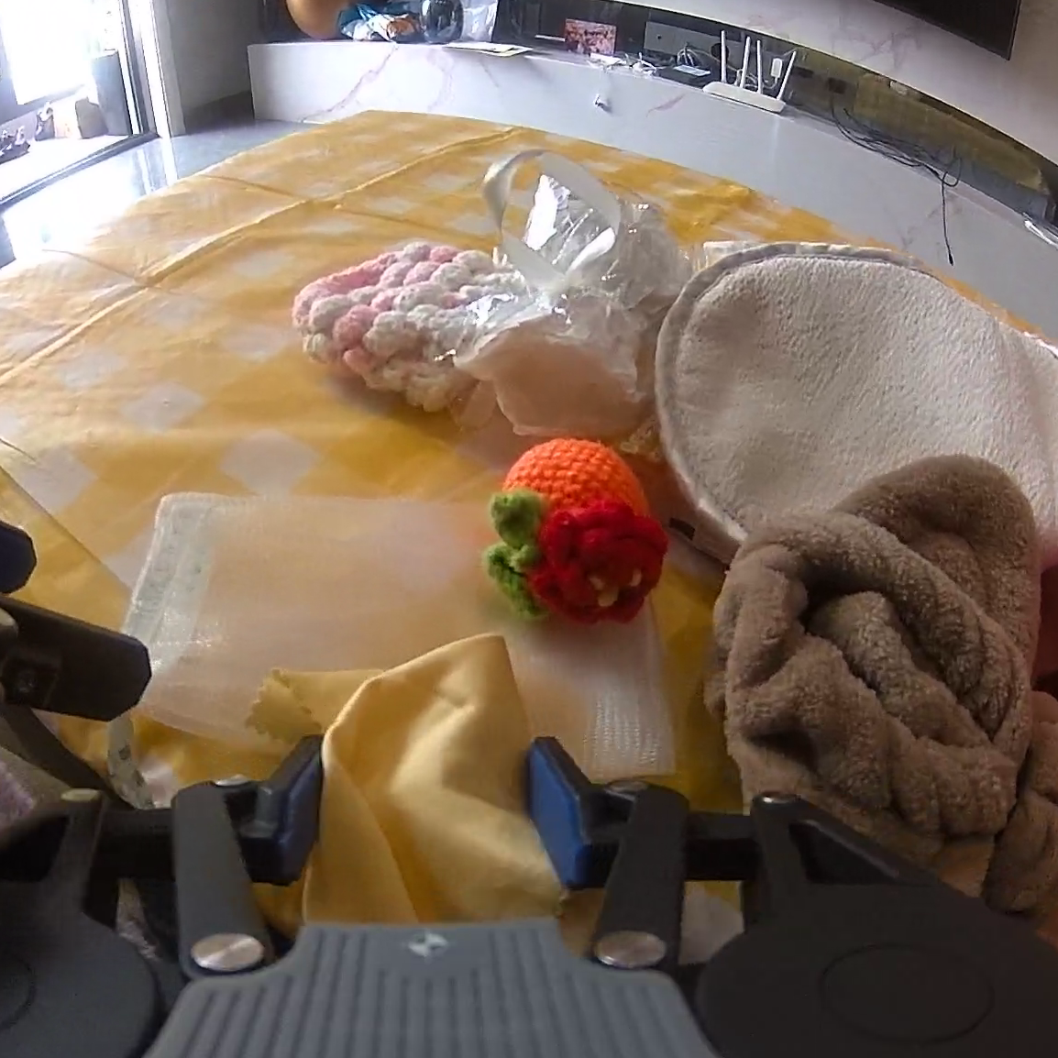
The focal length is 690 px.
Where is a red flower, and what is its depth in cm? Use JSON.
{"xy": [602, 554], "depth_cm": 16.4}
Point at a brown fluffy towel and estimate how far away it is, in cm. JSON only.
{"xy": [877, 628], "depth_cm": 12.3}
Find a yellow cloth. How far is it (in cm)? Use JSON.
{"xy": [128, 368], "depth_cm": 27.9}
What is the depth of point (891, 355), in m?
0.178
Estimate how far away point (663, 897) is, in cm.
6.6
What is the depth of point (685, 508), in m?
0.206
